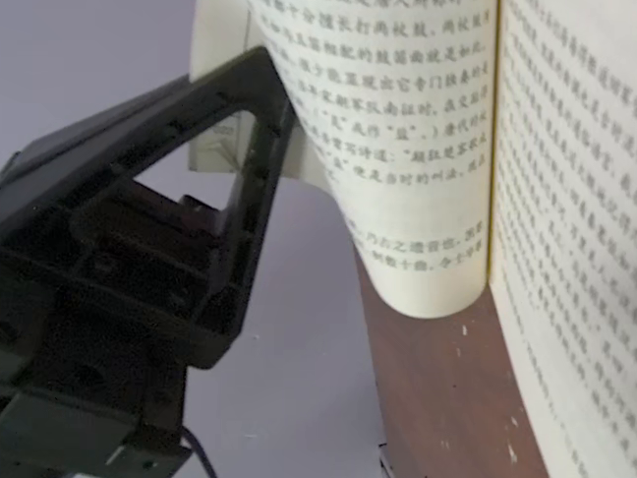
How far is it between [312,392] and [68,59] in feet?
1.073

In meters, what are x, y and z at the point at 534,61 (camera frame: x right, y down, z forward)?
(0.045, -0.035, 0.133)

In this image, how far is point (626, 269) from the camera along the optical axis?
108 millimetres

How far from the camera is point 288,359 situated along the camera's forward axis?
2.137 feet

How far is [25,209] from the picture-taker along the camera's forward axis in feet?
0.702

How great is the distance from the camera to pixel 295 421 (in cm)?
66.0

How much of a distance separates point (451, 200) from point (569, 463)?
0.072 m

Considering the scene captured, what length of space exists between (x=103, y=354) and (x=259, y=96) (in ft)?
0.269

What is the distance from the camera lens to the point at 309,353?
2.134ft

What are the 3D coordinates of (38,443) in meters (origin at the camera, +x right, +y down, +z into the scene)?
(-0.070, 0.051, 0.216)

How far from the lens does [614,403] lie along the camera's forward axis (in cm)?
12.5

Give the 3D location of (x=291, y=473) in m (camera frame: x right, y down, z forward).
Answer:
(-0.017, 0.204, 0.667)

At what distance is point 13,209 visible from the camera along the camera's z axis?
0.215 metres

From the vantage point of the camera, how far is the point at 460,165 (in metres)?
0.172

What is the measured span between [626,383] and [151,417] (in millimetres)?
150

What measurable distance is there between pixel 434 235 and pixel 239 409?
0.499 meters

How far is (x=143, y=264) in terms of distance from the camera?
23.0 cm
